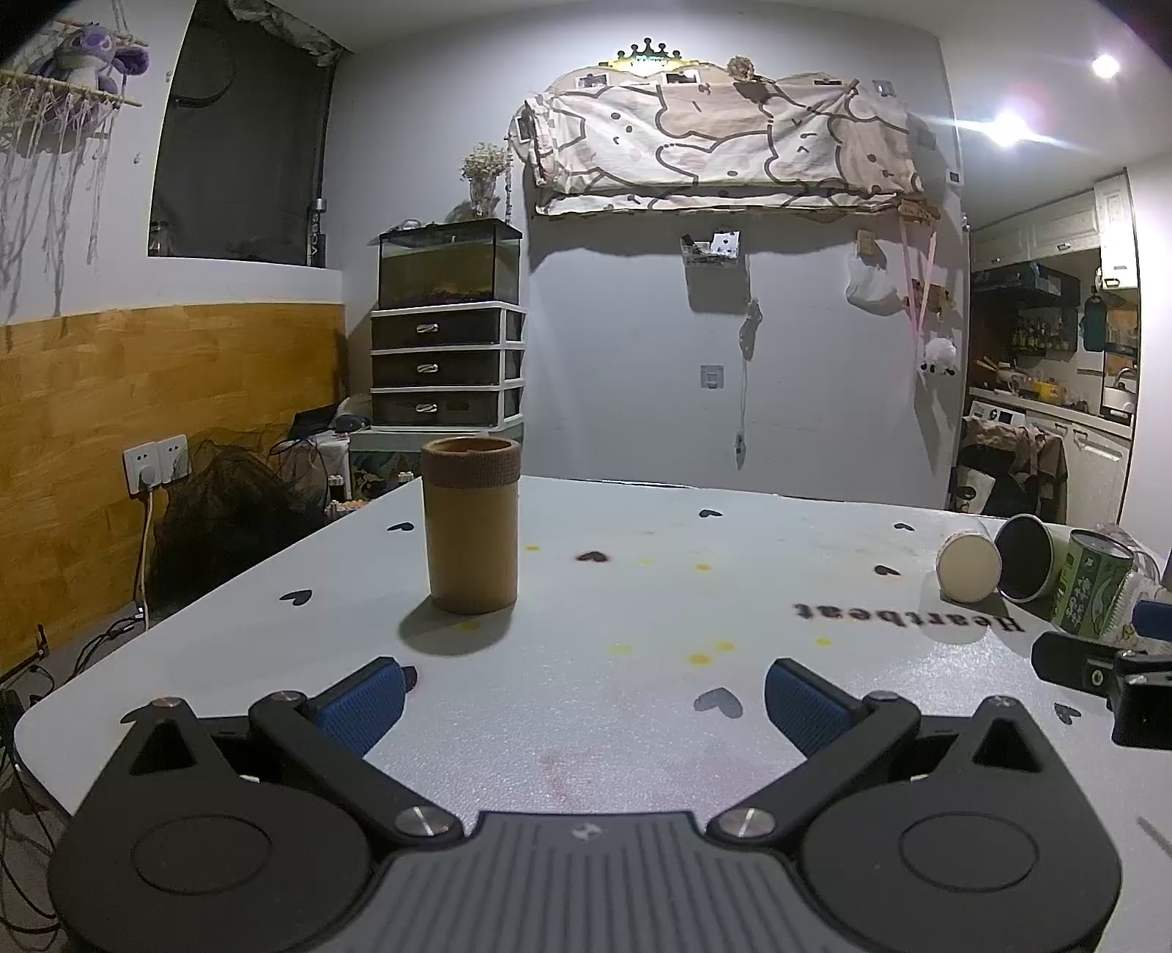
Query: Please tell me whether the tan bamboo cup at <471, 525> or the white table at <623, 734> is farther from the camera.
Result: The tan bamboo cup.
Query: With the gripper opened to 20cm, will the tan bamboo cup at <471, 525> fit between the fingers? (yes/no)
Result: Yes.
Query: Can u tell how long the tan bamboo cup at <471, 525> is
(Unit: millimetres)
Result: Roughly 133mm.
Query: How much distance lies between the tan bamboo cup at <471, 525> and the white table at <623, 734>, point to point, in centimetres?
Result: Roughly 17.8cm.
